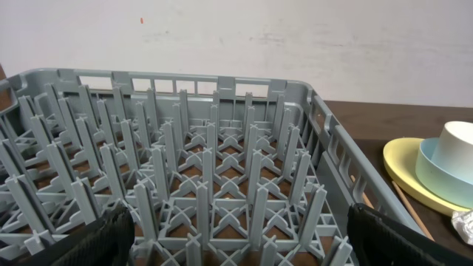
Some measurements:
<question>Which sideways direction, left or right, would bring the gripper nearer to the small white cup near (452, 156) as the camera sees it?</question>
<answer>right</answer>
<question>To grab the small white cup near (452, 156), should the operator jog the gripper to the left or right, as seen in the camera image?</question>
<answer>right</answer>
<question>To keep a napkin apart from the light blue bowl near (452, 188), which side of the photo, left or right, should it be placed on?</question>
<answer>left</answer>
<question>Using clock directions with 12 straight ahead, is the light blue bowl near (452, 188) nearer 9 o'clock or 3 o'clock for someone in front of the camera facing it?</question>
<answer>9 o'clock</answer>
